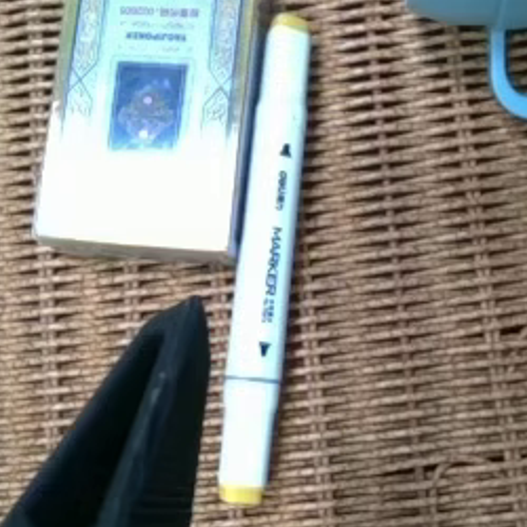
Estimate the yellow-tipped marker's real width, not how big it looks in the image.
About 16 millimeters.
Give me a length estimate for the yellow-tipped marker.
About 150 millimeters.
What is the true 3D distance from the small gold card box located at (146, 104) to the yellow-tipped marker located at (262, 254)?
About 58 millimeters.
